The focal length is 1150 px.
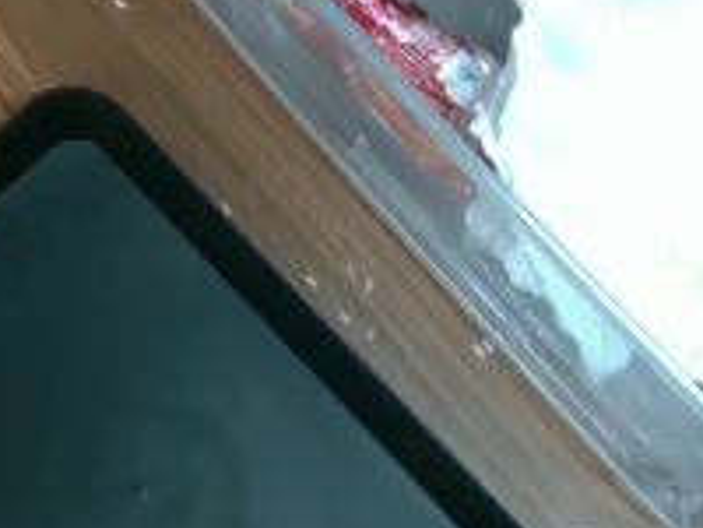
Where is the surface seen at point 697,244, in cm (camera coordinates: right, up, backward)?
(13.4, 0.7, -48.1)

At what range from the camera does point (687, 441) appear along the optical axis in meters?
0.461

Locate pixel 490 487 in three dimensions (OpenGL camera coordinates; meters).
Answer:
(0.054, -0.090, -0.469)

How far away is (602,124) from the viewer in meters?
0.467

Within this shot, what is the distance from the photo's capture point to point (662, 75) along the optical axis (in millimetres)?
481

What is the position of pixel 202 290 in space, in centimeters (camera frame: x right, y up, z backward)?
(-6.1, -1.1, -45.8)

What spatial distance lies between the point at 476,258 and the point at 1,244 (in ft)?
0.624

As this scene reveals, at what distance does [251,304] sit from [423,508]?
0.348 feet

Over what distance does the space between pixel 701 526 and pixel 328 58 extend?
0.784ft

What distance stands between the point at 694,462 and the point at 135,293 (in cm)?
22.9

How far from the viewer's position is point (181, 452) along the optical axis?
1.458 feet

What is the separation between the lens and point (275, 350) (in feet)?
1.508

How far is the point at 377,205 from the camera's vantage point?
18.90 inches

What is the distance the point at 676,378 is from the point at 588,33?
0.490ft

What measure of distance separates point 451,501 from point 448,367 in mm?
54

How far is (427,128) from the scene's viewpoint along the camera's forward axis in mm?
393

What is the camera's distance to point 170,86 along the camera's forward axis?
471mm

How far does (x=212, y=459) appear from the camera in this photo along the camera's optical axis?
44.6 cm
